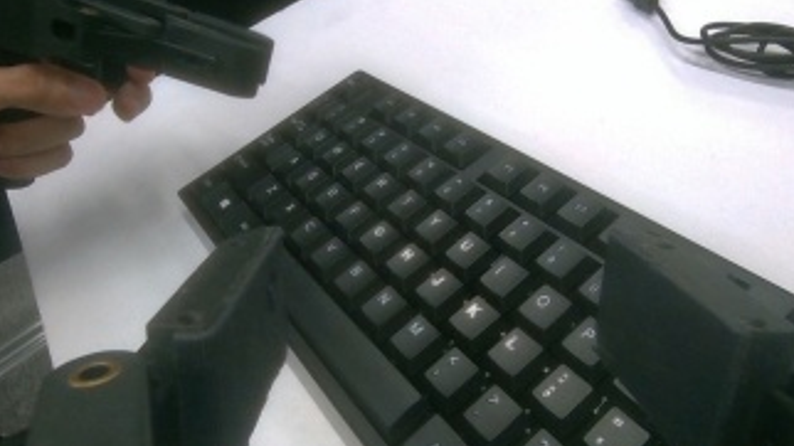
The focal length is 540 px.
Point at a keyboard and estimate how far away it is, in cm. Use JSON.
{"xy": [447, 235], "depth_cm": 21.2}
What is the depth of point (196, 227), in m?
0.29
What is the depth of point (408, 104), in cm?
28.0
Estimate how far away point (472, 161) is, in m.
0.24
